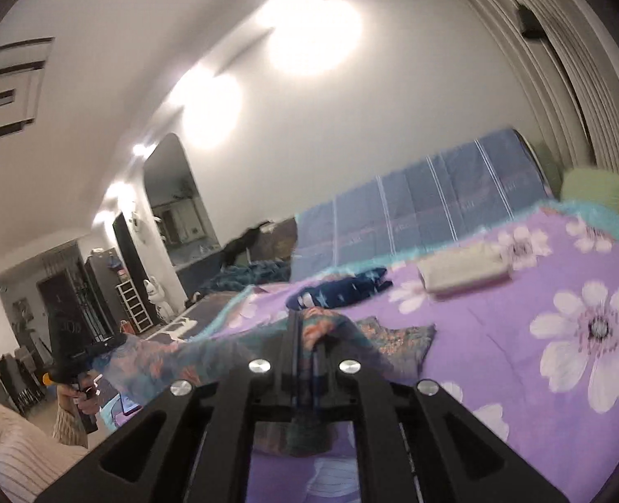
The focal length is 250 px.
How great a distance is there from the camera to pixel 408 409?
0.210 feet

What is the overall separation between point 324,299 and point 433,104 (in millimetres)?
1309

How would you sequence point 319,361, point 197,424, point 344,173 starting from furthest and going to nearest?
1. point 344,173
2. point 319,361
3. point 197,424

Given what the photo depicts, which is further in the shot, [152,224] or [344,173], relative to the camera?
[152,224]

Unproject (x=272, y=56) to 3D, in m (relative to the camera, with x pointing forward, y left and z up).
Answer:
(1.551, 0.281, 1.561)

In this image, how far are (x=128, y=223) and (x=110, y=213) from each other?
0.993m

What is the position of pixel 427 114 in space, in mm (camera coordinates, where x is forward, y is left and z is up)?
(1230, -715, 821)

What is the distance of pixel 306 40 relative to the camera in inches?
54.68

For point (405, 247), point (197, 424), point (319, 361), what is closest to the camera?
point (197, 424)

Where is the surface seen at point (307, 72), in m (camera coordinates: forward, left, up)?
(1.476, 0.003, 1.286)

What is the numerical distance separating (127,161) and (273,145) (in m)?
2.600

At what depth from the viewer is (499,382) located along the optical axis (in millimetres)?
228

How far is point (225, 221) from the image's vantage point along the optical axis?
2259 millimetres

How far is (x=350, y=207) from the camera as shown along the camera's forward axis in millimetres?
1435

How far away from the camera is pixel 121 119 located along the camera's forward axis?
1976 millimetres

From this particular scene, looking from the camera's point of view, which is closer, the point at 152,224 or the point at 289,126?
the point at 289,126

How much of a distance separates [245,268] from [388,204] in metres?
0.999

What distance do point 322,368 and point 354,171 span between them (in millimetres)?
1593

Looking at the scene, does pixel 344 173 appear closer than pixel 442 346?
No

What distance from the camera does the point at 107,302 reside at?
3.819 metres

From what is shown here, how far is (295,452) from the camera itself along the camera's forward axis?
0.278 feet

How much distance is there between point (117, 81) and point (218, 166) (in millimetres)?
1476

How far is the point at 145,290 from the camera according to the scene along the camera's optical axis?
3.909 m
